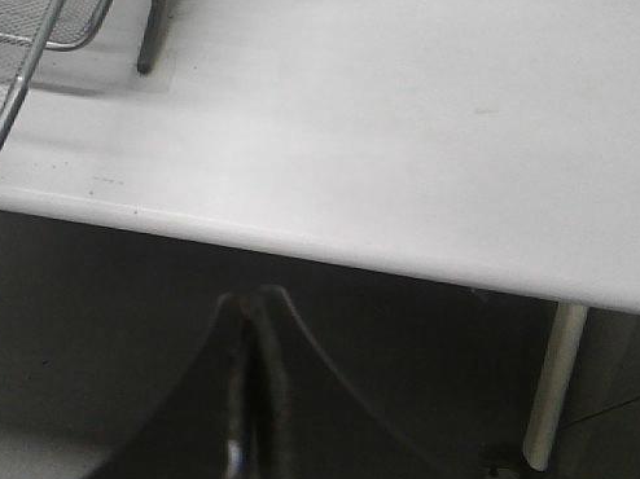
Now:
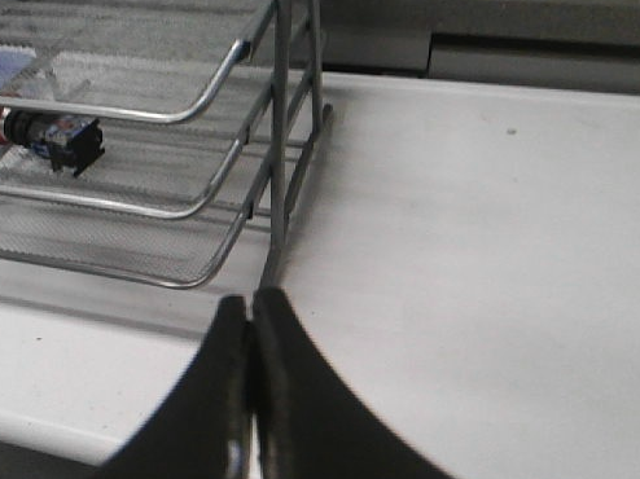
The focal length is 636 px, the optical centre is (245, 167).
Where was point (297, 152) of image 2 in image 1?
out of view
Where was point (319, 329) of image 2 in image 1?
[201, 83]
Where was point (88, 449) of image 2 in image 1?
out of view
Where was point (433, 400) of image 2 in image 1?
[299, 141]
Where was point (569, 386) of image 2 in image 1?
[415, 123]
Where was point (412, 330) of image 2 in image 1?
[286, 81]
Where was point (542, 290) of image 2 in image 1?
[405, 38]
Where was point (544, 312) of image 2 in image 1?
[404, 59]
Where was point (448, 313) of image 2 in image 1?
[320, 64]
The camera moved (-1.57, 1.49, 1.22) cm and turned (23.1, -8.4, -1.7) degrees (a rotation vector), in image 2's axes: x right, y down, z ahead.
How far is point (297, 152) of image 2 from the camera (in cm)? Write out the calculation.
Match in image 1: out of view, so can't triangulate
Depth ~ 58.4 cm
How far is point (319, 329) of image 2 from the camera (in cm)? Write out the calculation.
Match in image 1: (201, 83)
Lens distortion: small
Without the rotation = (201, 83) rotated by (-23.1, 8.4, 1.7) degrees = (294, 345)
Parallax in x = 294 - 319 = -25 px
Pixels from centre = 294 - 245 = 49 px
Depth = (focal length * move right - pixels from centre * move ahead) / parallax = (636 * (-1.57) - 49 * 1.22) / (-25) = (-998.52 - 59.78) / (-25) = -1058.3 / (-25) = 42.3 cm
